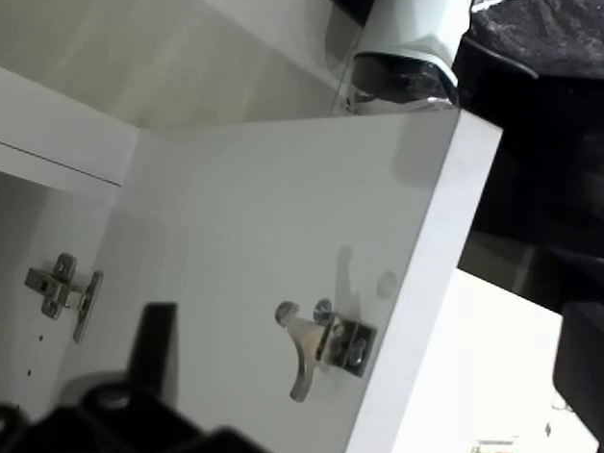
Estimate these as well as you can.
Compare the spot at (x=540, y=272) with the spot at (x=445, y=373): which one is closer to the camera? The spot at (x=445, y=373)
how far between the spot at (x=540, y=272) and the spot at (x=76, y=365) 1618 mm
What is the distance between the camera and the spot at (x=76, y=365)? 507 mm
Tell me how far into the scene the spot at (x=489, y=223) sits, measured from the camera. 1629 mm
